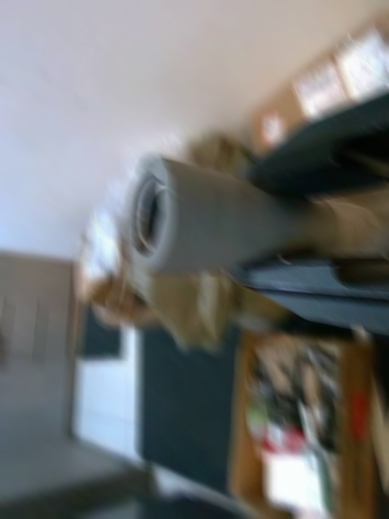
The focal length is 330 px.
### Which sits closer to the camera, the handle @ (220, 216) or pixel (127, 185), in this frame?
handle @ (220, 216)

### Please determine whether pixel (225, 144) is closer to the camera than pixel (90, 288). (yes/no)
yes

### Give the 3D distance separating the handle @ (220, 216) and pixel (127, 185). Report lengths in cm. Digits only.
107.3

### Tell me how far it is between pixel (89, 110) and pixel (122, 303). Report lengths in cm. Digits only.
70.8

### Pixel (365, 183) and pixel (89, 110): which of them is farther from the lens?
pixel (89, 110)

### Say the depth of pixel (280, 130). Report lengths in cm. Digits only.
83.8

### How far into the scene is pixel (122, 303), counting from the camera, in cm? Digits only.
129.7

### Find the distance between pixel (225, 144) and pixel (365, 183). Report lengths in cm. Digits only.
92.0

